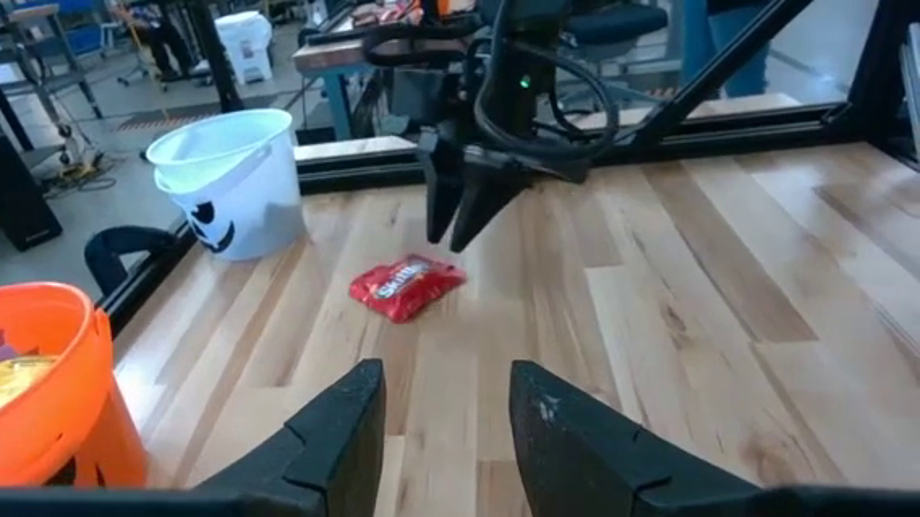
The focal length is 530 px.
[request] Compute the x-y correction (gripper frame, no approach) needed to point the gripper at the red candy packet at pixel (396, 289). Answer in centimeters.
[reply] 1.9 centimeters left, 8.8 centimeters down
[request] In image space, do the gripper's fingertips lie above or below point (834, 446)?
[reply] above
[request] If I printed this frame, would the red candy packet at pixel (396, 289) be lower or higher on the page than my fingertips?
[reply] higher
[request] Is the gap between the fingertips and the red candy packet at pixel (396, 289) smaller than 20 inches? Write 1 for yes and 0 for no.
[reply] 1
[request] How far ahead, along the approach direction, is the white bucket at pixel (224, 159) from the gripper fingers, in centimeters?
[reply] 38.6 centimeters
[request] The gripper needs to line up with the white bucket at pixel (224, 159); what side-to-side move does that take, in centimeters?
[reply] 17.4 centimeters left
